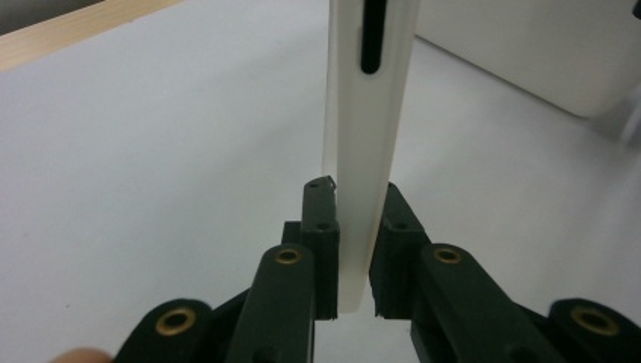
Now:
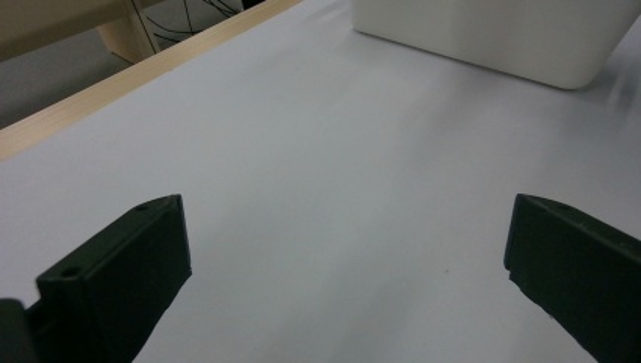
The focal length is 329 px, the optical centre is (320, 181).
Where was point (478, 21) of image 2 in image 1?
[497, 20]
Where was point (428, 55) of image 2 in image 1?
[433, 48]
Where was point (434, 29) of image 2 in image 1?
[445, 20]
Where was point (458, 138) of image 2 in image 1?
[450, 158]
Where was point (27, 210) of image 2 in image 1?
out of view
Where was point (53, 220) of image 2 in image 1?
out of view
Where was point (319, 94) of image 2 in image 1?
[301, 79]
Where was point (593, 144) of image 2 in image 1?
[596, 187]
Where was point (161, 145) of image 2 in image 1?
[101, 118]
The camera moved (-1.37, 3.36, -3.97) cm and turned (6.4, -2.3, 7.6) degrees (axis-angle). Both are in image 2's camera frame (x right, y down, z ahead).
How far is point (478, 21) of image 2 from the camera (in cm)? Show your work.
Same point in image 1: (497, 20)
Lens distortion: small
With the camera's turn undone = (497, 20) rotated by (-6.4, 2.3, -7.6) degrees = (485, 39)
Shift in y = 39 − 21 = 18 px
Pixels from centre = 39 − 181 = -142 px
Depth = (focal length × move down − pixels from centre × move ahead) / shift = (329 × 3.36 − (-142) × (-3.97)) / 18 = (1105.44 − 563.74) / 18 = 541.7 / 18 = 30.1 cm
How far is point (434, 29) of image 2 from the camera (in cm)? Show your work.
Same point in image 1: (445, 20)
Lens distortion: small
With the camera's turn undone = (445, 20) rotated by (-6.4, 2.3, -7.6) degrees = (434, 46)
Shift in y = 46 − 29 = 17 px
Pixels from centre = 46 − 181 = -135 px
Depth = (focal length × move down − pixels from centre × move ahead) / shift = (329 × 3.36 − (-135) × (-3.97)) / 17 = (1105.44 − 535.95) / 17 = 569.49 / 17 = 33.5 cm
